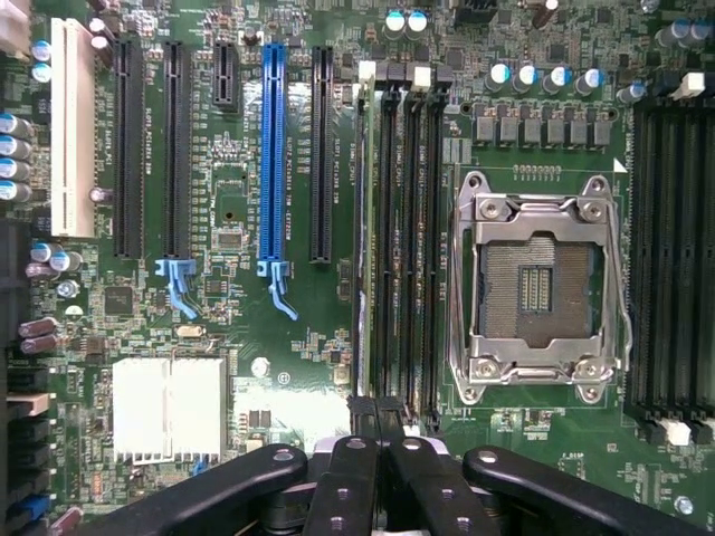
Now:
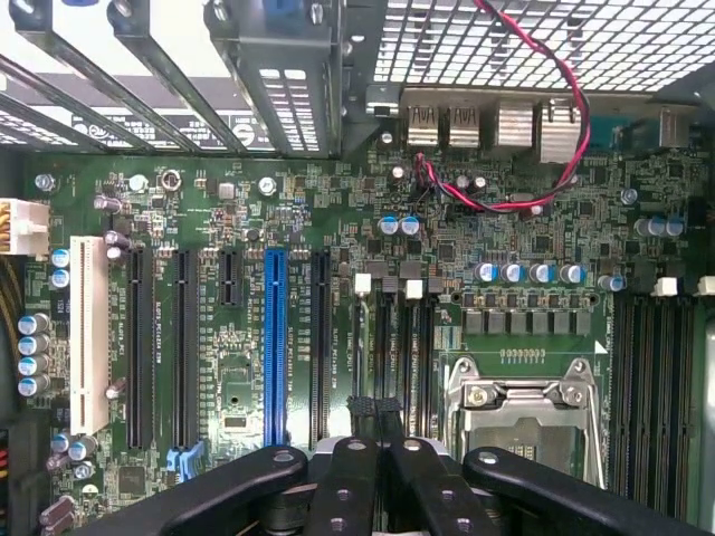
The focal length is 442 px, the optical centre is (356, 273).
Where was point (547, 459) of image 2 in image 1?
[564, 284]
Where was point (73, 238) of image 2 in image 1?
[54, 21]
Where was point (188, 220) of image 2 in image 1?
[180, 21]
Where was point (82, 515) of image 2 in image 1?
[65, 339]
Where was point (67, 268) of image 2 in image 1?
[49, 61]
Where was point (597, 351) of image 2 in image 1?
[616, 169]
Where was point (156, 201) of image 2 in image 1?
[147, 1]
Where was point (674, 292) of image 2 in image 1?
[701, 87]
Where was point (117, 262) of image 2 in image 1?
[105, 62]
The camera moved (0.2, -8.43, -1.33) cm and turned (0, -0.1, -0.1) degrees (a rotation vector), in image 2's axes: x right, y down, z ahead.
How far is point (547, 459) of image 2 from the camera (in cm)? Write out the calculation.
In image 1: (564, 284)
Lens distortion: small
Without the rotation = (564, 284) rotated by (0, 0.1, 0.1) degrees = (565, 284)
Shift in y = 284 - 459 = -175 px
Pixels from centre = 284 - 273 = 11 px
Depth = (focal length · move down - pixels from centre · move ahead) / shift = (442 · (-8.43) - 11 · (-1.33)) / (-175) = (-3726.06 - (-14.63)) / (-175) = -3711.43 / (-175) = 21.2 cm
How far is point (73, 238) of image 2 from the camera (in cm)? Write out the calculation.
In image 1: (54, 21)
Lens distortion: small
Without the rotation = (54, 21) rotated by (0, 0.1, 0.1) degrees = (56, 21)
Shift in y = 21 - 238 = -217 px
Pixels from centre = 21 - 273 = -252 px
Depth = (focal length · move down - pixels from centre · move ahead) / shift = (442 · (-8.43) - (-252) · (-1.33)) / (-217) = (-3726.06 - 335.16) / (-217) = -4061.22 / (-217) = 18.7 cm
